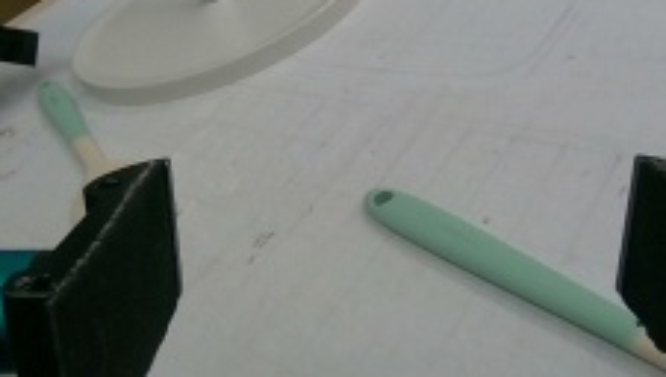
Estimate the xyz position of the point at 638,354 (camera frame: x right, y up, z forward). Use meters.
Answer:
(0.078, -0.042, 0.163)

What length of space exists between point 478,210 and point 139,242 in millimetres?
152

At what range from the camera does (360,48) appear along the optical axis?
13.13 inches

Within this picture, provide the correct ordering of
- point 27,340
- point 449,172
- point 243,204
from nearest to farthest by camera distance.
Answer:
1. point 27,340
2. point 449,172
3. point 243,204

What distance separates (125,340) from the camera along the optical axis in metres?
0.082

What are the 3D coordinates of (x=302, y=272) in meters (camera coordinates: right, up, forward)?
(-0.011, -0.029, 0.226)

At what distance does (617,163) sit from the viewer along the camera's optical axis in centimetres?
21.6

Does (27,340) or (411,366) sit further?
(411,366)

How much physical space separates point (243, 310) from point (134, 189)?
138 millimetres

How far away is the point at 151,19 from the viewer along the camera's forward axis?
0.434 m

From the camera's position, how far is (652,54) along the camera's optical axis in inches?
9.98

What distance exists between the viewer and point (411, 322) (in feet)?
0.640

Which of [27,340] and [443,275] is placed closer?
[27,340]

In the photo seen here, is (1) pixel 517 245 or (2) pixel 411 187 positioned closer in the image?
(1) pixel 517 245

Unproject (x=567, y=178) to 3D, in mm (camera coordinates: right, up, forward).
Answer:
(80, 4, 219)

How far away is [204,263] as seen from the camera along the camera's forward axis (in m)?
0.245

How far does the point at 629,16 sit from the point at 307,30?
0.533 feet

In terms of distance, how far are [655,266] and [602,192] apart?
12.3 cm

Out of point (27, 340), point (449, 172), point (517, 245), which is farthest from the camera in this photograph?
point (449, 172)

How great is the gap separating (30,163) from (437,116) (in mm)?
228

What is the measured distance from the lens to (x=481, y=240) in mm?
202

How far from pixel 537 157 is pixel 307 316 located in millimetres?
100

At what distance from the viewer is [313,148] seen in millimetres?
279
